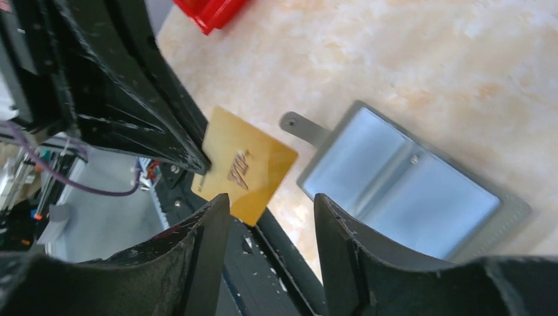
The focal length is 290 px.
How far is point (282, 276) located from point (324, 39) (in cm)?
25.9

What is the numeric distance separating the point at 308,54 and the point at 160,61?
7.99 inches

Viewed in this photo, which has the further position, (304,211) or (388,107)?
(304,211)

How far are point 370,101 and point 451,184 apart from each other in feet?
0.349

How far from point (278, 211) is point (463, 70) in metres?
0.213

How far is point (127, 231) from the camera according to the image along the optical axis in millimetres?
497

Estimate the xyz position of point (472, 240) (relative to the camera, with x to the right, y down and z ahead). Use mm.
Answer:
(136, 56, 197)

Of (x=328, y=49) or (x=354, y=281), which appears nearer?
(x=354, y=281)

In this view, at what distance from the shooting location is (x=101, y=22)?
133 millimetres

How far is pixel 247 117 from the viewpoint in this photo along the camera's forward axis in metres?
0.370

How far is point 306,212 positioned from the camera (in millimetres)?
286

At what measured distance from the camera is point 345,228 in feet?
0.311

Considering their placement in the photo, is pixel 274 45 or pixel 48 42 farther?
pixel 274 45

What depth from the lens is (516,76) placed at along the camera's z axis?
0.201 meters

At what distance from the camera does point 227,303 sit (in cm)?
32.0

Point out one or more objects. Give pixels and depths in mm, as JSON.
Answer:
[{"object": "gold credit card", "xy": [247, 164], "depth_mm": 174}]

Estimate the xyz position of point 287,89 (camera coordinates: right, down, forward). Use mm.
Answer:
(10, -83, 336)

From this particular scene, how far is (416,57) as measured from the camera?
24.9cm
